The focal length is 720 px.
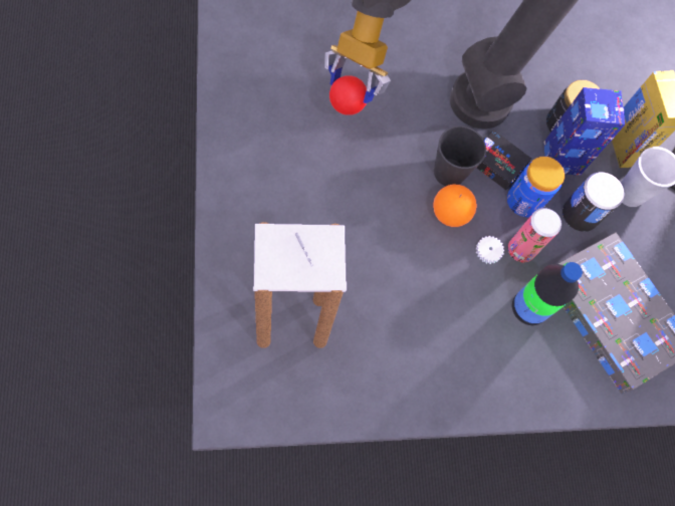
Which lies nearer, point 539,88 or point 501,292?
point 501,292

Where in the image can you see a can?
(534, 235)

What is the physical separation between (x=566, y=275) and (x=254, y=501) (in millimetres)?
1058

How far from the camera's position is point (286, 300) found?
1.26m

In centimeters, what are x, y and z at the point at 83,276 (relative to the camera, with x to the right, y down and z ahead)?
(-69.1, 6.4, 196.0)

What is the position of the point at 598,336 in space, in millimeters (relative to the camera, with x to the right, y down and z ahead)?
(454, 146, 1245)

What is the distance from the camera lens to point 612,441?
193.1 centimetres

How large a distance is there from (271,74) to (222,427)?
69.2 cm

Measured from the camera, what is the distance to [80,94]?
2.16 metres

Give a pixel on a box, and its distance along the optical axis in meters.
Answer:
[502,160], 1.374 meters

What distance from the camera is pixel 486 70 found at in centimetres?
131.7

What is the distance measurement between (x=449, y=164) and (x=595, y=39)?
0.53 metres

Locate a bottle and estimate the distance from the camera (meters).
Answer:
(546, 293), 1.159 meters

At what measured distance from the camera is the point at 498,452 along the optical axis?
1.89 m

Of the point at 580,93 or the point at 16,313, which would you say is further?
the point at 16,313

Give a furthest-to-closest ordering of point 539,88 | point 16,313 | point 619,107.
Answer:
point 16,313, point 539,88, point 619,107

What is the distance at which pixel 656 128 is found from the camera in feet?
4.23

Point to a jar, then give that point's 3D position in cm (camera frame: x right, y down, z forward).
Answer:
[535, 186], at (35.0, -11.8, 126.0)

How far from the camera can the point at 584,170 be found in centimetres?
139.0

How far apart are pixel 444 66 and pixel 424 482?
1.04 m

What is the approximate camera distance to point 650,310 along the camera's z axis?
1.27 m
